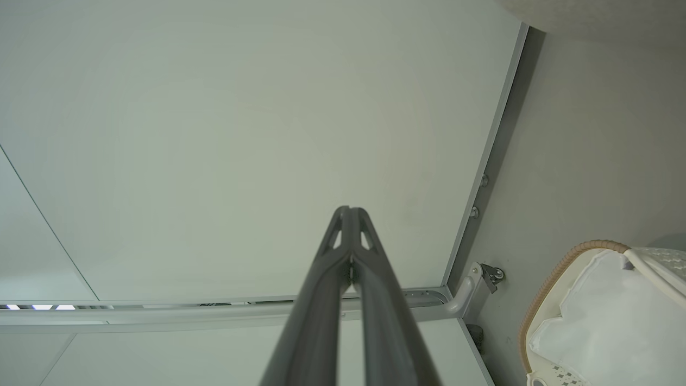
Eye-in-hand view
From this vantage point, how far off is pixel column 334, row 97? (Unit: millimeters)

Pixel column 334, row 97 sits about 585 mm away.

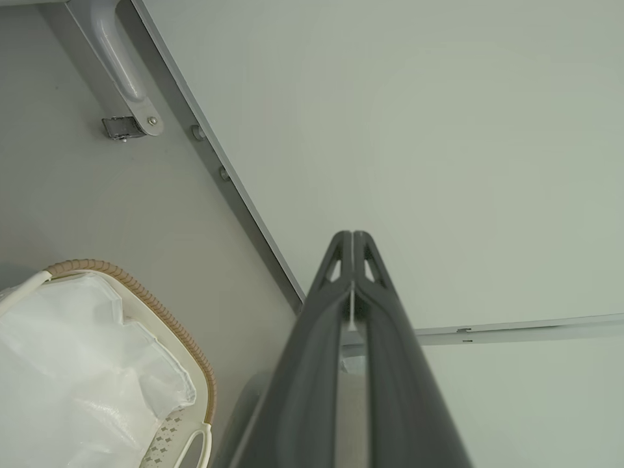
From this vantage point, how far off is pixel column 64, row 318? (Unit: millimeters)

Pixel column 64, row 318 sits about 377 mm away.

